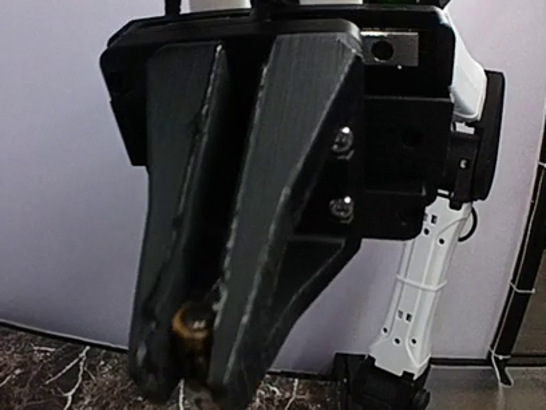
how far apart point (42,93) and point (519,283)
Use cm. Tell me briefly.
Point (519,283) lies at a distance from point (42,93) of about 84.0cm.
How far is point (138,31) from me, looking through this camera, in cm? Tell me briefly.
The distance between the lens and point (138,31) is 11.7cm.
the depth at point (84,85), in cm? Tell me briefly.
Relative to the camera, point (84,85) sits at a depth of 65.9cm.
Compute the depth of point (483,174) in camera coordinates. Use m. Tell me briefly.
Along the camera's viewing axis, point (483,174) is 0.403m out.
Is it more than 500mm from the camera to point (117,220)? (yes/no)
Yes.
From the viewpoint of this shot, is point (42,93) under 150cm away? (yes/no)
Yes.
